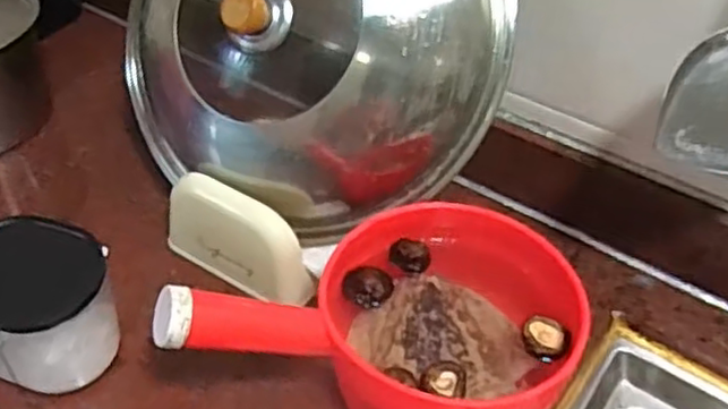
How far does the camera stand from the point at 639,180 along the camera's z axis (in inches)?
25.25

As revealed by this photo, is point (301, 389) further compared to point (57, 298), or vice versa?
point (301, 389)

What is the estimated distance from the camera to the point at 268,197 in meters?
0.618

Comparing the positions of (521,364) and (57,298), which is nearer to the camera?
(57,298)

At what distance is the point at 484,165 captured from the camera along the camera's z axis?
0.728m

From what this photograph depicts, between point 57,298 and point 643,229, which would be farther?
point 643,229

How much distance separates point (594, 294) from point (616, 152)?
0.119 m

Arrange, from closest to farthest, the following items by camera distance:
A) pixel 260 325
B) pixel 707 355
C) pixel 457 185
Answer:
1. pixel 260 325
2. pixel 707 355
3. pixel 457 185

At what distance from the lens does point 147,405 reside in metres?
0.550

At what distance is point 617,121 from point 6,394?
1.694 ft

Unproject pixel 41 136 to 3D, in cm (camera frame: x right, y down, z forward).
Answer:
(-34.6, -7.2, 78.1)

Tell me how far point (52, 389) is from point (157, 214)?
0.644 feet

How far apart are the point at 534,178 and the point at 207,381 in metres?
0.337

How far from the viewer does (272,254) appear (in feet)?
1.944

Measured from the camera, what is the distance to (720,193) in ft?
2.002

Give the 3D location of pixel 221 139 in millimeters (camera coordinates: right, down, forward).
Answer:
(-128, -58, 663)

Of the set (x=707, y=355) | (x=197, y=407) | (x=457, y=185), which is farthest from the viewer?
(x=457, y=185)

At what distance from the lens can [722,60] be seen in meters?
0.513

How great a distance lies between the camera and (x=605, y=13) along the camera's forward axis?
565 mm

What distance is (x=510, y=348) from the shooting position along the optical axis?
57.2 centimetres

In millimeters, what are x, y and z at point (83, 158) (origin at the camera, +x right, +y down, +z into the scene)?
(-293, -48, 764)

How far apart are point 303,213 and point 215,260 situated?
8.6 cm

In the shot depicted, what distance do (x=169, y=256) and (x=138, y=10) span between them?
22.2cm
